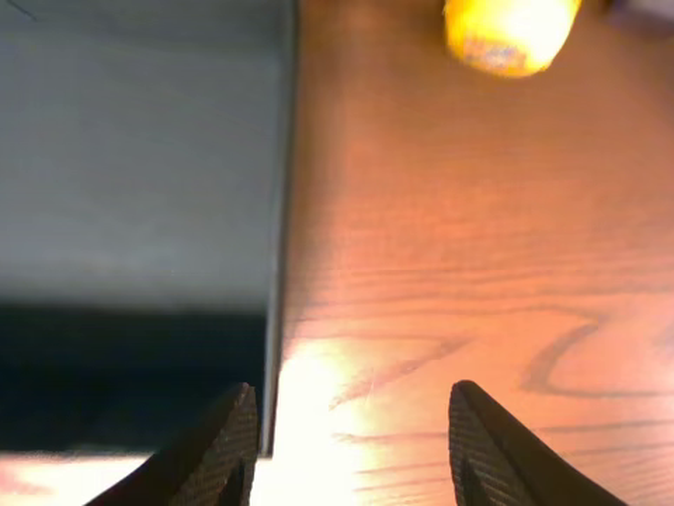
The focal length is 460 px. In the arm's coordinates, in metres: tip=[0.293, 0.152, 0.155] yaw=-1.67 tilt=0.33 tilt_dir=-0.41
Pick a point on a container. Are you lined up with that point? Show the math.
Container: pixel (84, 155)
Spot straight below the gripper: (317, 279)
Offset right in the image: about -0.121 m
Offset up in the image: about 0.067 m
Image right, in the arm's axes = (cos(yaw), sin(yaw)) = (cos(-1.67), sin(-1.67)) = (-0.099, -0.995)
Image up, in the arm's axes = (-sin(yaw), cos(yaw)) = (0.995, -0.099)
Move = offset right * image right + offset up * image up = -0.121 * (-0.099, -0.995) + 0.067 * (0.995, -0.099) = (0.079, 0.114) m
Target = tip + move = (0.293, 0.152) + (0.079, 0.114) = (0.372, 0.266) m
Length of the move = sqrt(0.079^2 + 0.114^2) = 0.139 m
Lined up (within 0.02 m)? 0.139 >= 0.02, so no
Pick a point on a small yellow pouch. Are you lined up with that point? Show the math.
Small yellow pouch: pixel (511, 28)
Spot straight below the gripper: (317, 279)
Offset right in the image: about 0.083 m
Offset up in the image: about 0.121 m
Image right, in the arm's axes = (cos(yaw), sin(yaw)) = (cos(-1.67), sin(-1.67)) = (-0.099, -0.995)
Image up, in the arm's axes = (-sin(yaw), cos(yaw)) = (0.995, -0.099)
Move = offset right * image right + offset up * image up = 0.083 * (-0.099, -0.995) + 0.121 * (0.995, -0.099) = (0.112, -0.095) m
Target = tip + move = (0.293, 0.152) + (0.112, -0.095) = (0.405, 0.057) m
Length of the move = sqrt(0.112^2 + (-0.095)^2) = 0.147 m
Lined up (within 0.02 m)? 0.147 >= 0.02, so no
